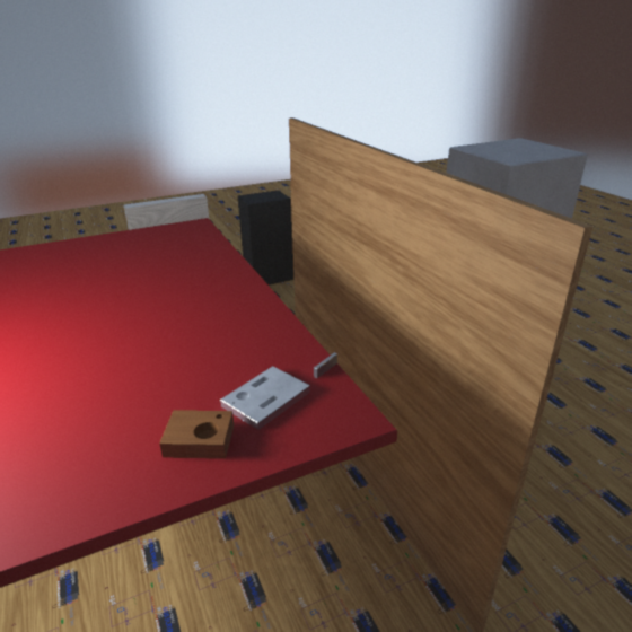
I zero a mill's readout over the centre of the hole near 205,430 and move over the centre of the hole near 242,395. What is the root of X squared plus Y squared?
118 mm
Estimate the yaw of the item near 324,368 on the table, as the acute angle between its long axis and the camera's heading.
39°
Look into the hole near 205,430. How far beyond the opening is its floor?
18 mm
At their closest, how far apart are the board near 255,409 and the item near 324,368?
42 mm
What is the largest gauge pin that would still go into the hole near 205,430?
41 mm
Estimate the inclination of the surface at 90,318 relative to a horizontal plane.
0°
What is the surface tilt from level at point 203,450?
90°
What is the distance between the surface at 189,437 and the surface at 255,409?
132 mm
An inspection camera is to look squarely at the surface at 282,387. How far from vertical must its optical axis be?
0°
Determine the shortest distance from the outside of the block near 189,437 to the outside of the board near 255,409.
18 mm
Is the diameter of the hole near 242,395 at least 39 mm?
no
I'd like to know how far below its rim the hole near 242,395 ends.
7 mm
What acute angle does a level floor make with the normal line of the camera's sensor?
30°
